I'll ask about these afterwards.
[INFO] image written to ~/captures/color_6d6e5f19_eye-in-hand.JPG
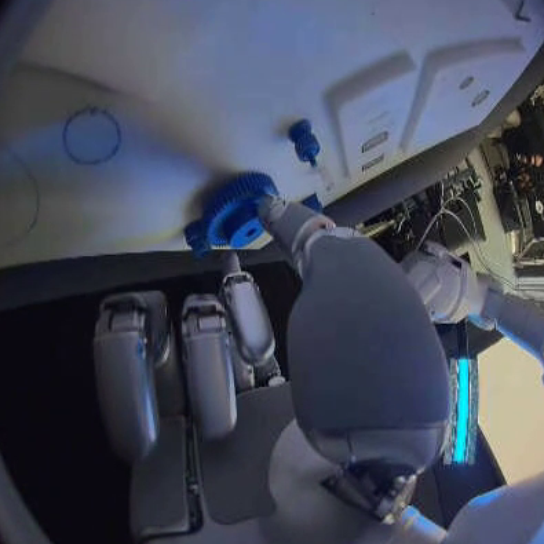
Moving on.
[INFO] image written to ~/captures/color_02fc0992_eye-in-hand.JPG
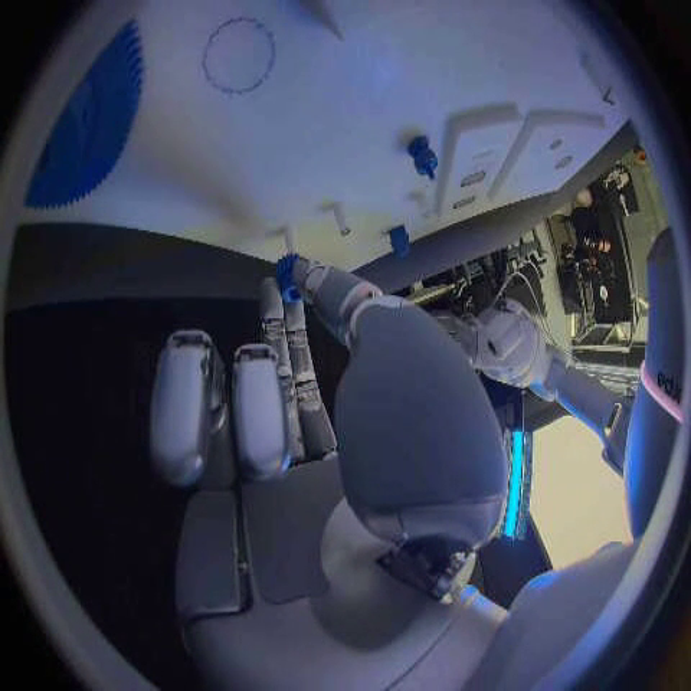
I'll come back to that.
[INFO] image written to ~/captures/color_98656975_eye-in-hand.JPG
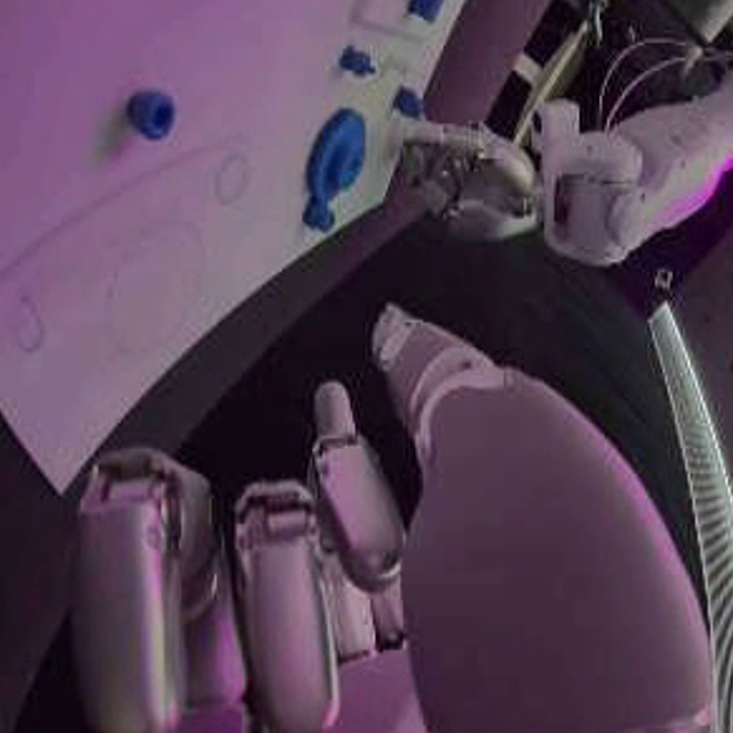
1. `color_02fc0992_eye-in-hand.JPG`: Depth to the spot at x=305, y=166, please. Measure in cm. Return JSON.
{"answer_cm": 8.8}
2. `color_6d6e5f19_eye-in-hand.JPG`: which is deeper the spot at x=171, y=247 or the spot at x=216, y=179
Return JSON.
{"answer": "spot at x=171, y=247"}
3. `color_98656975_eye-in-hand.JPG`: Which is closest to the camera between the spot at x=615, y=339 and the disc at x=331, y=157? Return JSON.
{"answer": "disc at x=331, y=157"}
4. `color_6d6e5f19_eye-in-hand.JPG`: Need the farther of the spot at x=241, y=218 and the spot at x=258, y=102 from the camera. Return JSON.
{"answer": "spot at x=241, y=218"}
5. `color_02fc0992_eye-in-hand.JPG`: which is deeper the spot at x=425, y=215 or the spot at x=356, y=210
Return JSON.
{"answer": "spot at x=425, y=215"}
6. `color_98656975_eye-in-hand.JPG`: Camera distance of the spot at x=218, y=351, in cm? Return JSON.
{"answer_cm": 26.7}
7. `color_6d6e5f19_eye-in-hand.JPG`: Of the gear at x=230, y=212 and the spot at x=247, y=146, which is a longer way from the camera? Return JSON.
{"answer": "gear at x=230, y=212"}
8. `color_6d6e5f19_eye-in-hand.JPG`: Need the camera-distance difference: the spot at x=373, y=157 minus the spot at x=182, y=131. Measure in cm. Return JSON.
{"answer_cm": 7.6}
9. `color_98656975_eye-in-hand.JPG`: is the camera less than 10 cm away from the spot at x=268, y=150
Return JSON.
{"answer": false}
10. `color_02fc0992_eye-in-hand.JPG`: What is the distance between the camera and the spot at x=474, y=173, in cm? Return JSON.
{"answer_cm": 10.9}
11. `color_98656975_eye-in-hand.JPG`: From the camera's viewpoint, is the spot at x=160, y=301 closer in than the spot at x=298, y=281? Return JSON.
{"answer": true}
